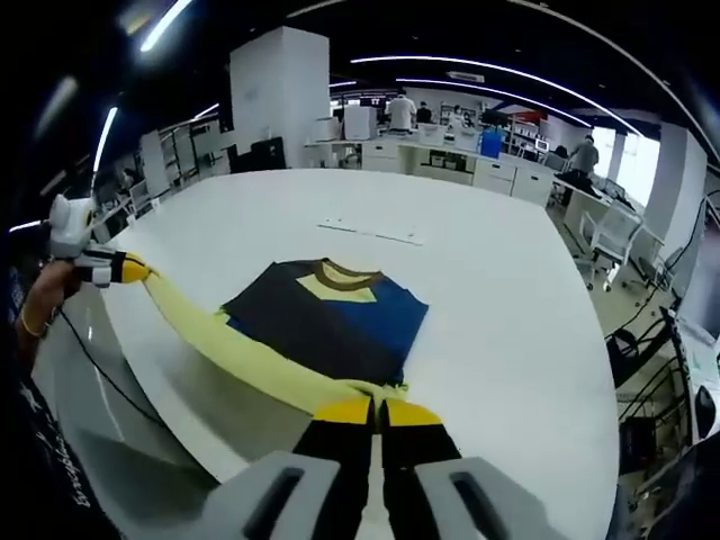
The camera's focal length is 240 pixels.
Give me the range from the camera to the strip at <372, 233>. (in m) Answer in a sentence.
The depth of the strip at <372, 233> is 0.573 m.

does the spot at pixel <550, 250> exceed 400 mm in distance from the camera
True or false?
True

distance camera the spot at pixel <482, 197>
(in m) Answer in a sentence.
The camera sees the spot at pixel <482, 197> at a depth of 0.824 m.

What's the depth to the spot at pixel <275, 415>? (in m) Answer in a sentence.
The distance between the lens and the spot at pixel <275, 415> is 0.244 m.

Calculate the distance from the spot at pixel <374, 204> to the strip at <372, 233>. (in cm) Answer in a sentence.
From the spot at pixel <374, 204> to the strip at <372, 233> it is 20.1 cm.

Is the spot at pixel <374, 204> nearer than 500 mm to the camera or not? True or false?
False

